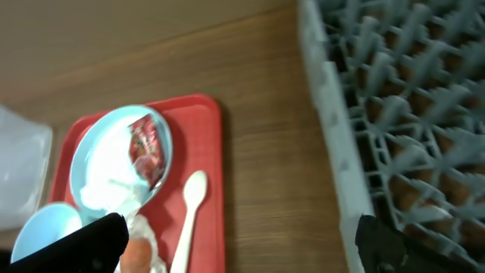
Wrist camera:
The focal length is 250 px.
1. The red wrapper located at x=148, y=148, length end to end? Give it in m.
0.109 m
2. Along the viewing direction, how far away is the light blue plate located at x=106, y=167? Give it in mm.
406 mm
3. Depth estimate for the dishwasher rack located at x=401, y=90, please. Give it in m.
0.317 m
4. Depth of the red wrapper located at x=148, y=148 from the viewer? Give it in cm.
37.6 cm
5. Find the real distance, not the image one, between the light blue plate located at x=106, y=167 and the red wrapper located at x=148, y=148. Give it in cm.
9.2 cm
